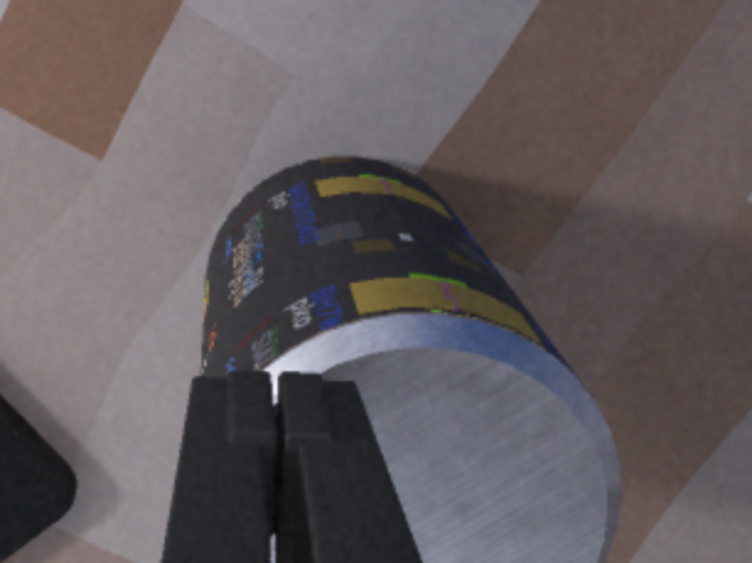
left shift needed to align gripper with the can at <423, 374>? Answer in JSON.
Answer: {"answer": false}
Gripper-frame vertical error to the can at <423, 374>? Report lengths in mm. Answer in JSON. Positive means down.
Answer: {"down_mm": -5}
The surface at <657, 429> right of the gripper? Answer in JSON.
Answer: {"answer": true}
In the photo, does the surface at <79, 379> appear to the left of the hand? Answer in JSON.
Answer: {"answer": true}
Advance the TCP 60 mm along its approach direction: would it remain short of the surface at <79, 379>? Answer in JSON.
Answer: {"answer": true}
What is the depth gap between the gripper fingertips and the can at <423, 374>, along the approach direction only? Report lengths in mm. Answer in JSON.
Answer: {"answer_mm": 11}
How far forward must the end effector still travel before its fingertips draw even with the surface at <657, 429>? Report lengths in mm. Answer in JSON.
Answer: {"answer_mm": 122}
